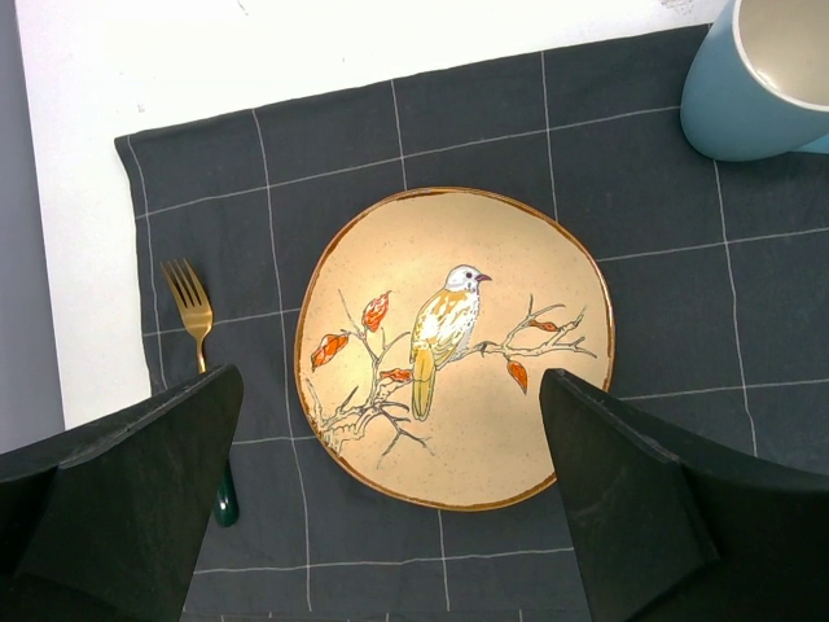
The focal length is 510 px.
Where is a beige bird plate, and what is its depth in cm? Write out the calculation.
Location: (450, 294)
Edges: (371, 485), (529, 208)
Size in the image = √((529 − 371)² + (485 − 208)²) = 319 px
Physical size ≈ 19.6 cm
Depth = focal length × physical size / size in the image = 510 × 19.6 / 319 = 31.3 cm
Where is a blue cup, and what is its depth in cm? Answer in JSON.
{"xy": [755, 96], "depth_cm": 21.9}
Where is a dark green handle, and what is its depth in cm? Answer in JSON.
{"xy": [226, 508], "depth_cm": 35.4}
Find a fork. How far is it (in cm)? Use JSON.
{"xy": [185, 285], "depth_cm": 36.2}
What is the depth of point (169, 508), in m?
0.106
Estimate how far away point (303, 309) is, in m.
0.326
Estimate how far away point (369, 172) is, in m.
0.344
